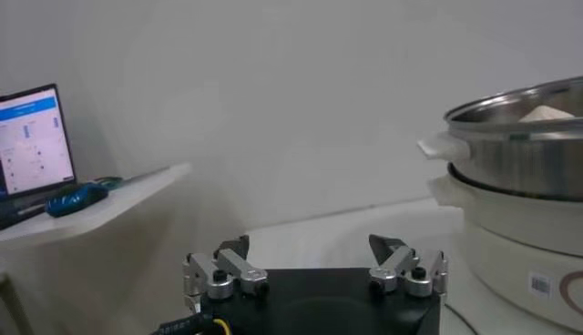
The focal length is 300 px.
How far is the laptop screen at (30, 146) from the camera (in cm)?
71.1
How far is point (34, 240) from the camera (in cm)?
35.8
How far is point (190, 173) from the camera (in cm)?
76.8
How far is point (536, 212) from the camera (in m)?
0.28
